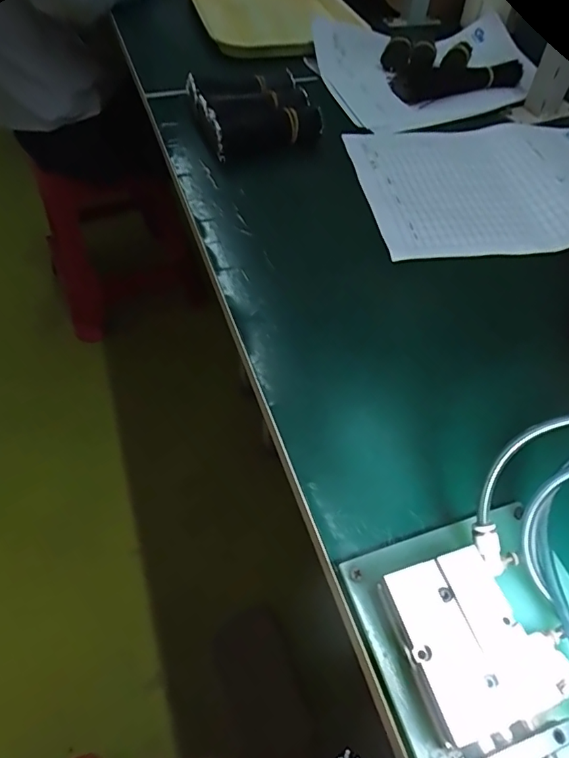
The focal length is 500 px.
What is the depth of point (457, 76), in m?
0.643
